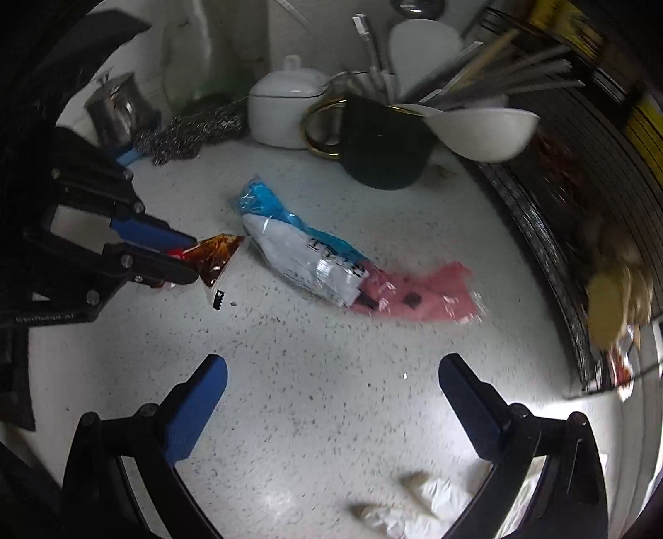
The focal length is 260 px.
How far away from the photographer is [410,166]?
20.2 cm

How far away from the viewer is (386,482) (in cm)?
13.0

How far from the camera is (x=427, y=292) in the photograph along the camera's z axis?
0.550 ft

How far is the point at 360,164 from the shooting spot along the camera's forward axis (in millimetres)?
216

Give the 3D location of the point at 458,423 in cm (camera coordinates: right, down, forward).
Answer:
(9.3, 10.3, 14.8)

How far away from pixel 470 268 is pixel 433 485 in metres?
0.183

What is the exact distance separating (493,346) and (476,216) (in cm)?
13.6

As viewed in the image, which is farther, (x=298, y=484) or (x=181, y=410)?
(x=298, y=484)

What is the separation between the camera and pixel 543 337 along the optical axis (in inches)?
7.06

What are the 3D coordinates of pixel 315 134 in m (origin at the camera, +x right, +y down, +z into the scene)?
(-0.016, -0.153, 0.229)

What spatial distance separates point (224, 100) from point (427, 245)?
312 millimetres

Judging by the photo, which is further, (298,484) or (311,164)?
(311,164)

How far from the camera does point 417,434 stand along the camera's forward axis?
14.5cm

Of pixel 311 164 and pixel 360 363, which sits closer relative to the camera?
pixel 360 363

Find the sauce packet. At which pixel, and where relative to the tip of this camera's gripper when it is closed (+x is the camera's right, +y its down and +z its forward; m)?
(216, 253), offset (-0.067, -0.053, 0.006)

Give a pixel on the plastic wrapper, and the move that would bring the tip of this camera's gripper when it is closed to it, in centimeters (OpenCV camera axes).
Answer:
[332, 261], offset (-0.1, -5.0, 3.8)

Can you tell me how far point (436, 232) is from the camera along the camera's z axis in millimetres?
215

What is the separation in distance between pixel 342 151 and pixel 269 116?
0.082 metres

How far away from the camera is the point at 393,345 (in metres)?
0.171
